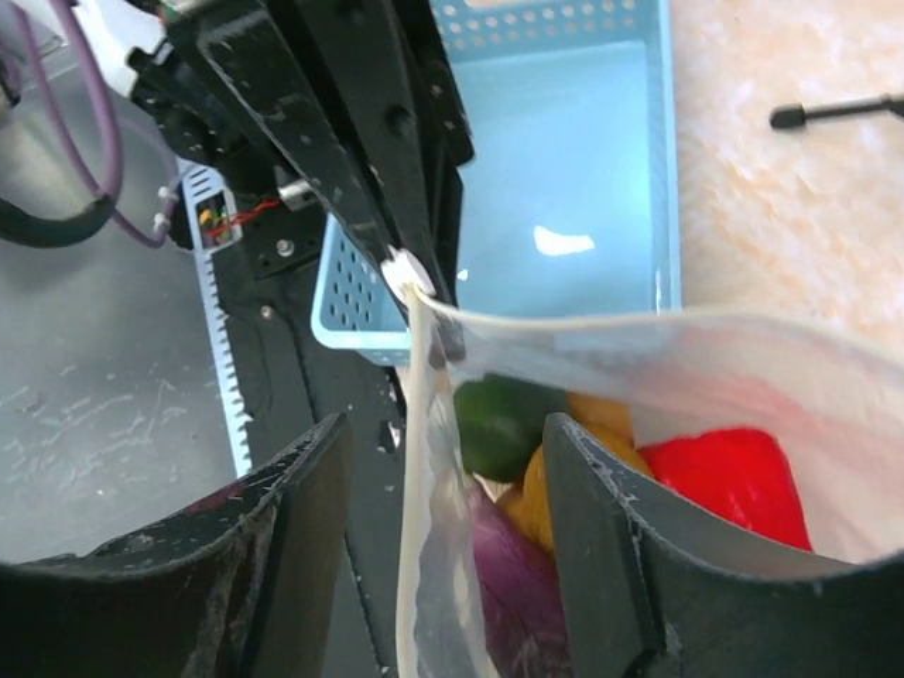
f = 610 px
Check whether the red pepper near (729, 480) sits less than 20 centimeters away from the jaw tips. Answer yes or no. yes
